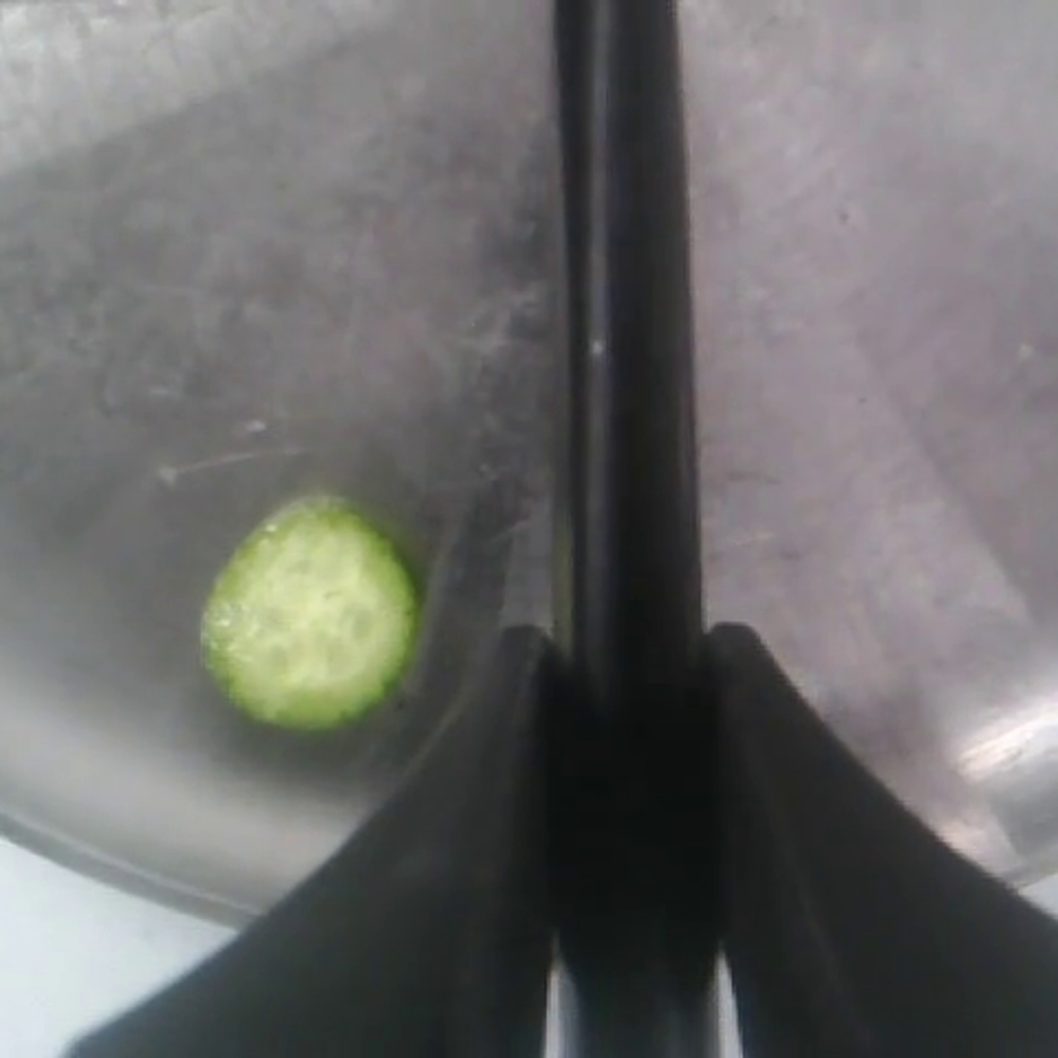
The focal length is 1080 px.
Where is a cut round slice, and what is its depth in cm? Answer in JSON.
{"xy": [309, 611], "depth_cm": 12.8}
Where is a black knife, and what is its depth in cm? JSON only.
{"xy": [624, 331], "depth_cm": 10.9}
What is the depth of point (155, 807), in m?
0.139
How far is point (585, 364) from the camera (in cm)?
11.0
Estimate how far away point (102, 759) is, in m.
0.138
